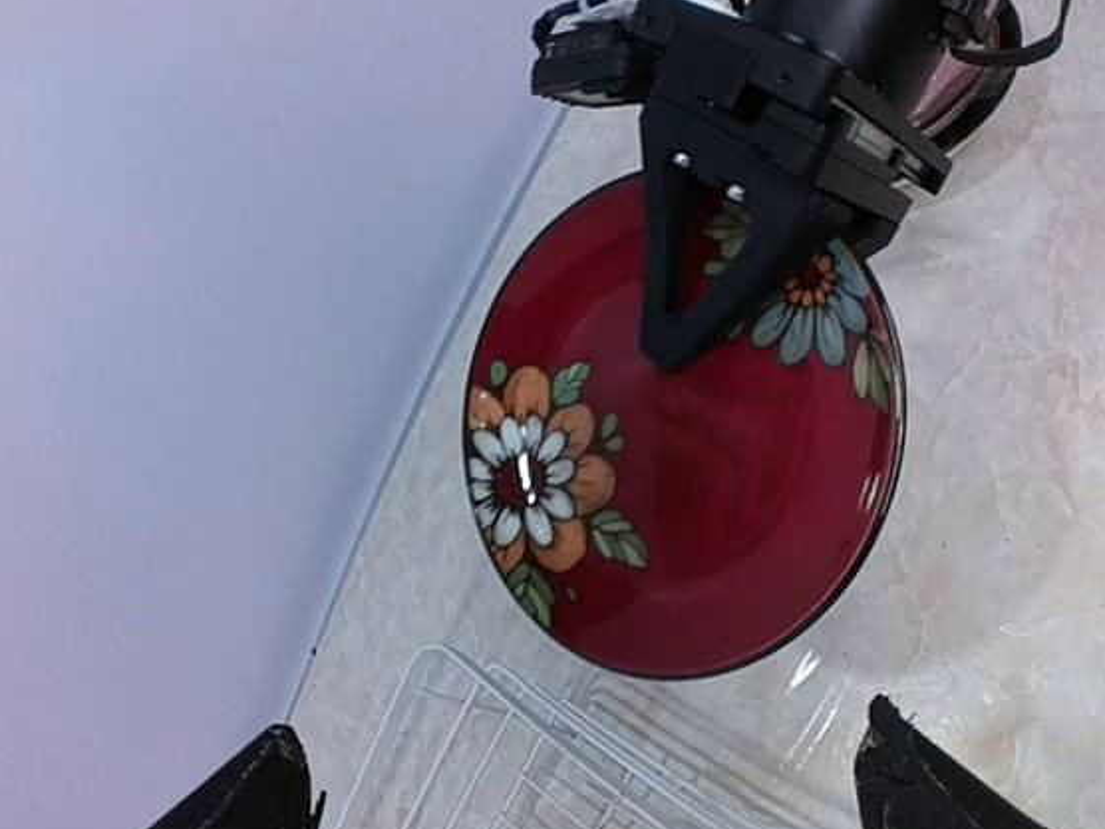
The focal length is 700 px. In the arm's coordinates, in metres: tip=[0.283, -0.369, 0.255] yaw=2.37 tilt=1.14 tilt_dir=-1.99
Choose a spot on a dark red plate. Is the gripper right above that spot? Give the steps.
Dark red plate: pixel (674, 521)
Spot straight below the gripper: (919, 761)
Offset right in the picture ≈ -0.032 m
Offset up in the picture ≈ 0.079 m
Picture right, in the arm's axes = (cos(yaw), sin(yaw)) = (cos(2.37), sin(2.37)) = (-0.717, 0.697)
Picture up, in the arm's axes = (-sin(yaw), cos(yaw)) = (-0.697, -0.717)
Move = offset right × picture right + offset up × picture up = -0.032 × (-0.717, 0.697) + 0.079 × (-0.697, -0.717) = (-0.032, -0.079) m
Goal = tip + move = (0.283, -0.369) + (-0.032, -0.079) = (0.251, -0.448) m
Distance to move = √((-0.032)² + (-0.079)²) = 0.085 m
Lined up (within 0.02 m)? 0.085 ≥ 0.02, so no
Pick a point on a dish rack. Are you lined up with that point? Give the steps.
Dish rack: pixel (493, 782)
Spot straight below the gripper: (919, 761)
Offset right in the picture ≈ -0.258 m
Offset up in the picture ≈ 0.013 m, after correcting for the viewing angle (in raw pixels, the point is below the landing spot)
Picture right, in the arm's axes = (cos(yaw), sin(yaw)) = (cos(2.37), sin(2.37)) = (-0.717, 0.697)
Picture up, in the arm's axes = (-sin(yaw), cos(yaw)) = (-0.697, -0.717)
Move = offset right × picture right + offset up × picture up = -0.258 × (-0.717, 0.697) + 0.013 × (-0.697, -0.717) = (0.176, -0.189) m
Goal = tip + move = (0.283, -0.369) + (0.176, -0.189) = (0.459, -0.558) m
Distance to move = √(0.176² + (-0.189)²) = 0.258 m
Lined up (within 0.02 m)? 0.258 ≥ 0.02, so no
